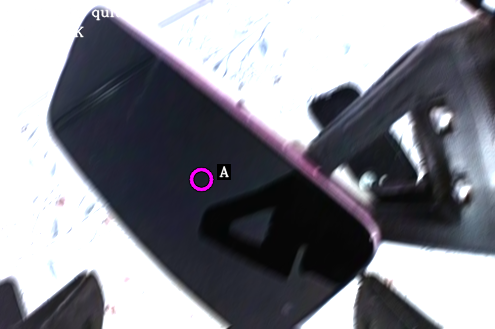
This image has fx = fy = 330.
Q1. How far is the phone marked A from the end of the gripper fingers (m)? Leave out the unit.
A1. 0.039

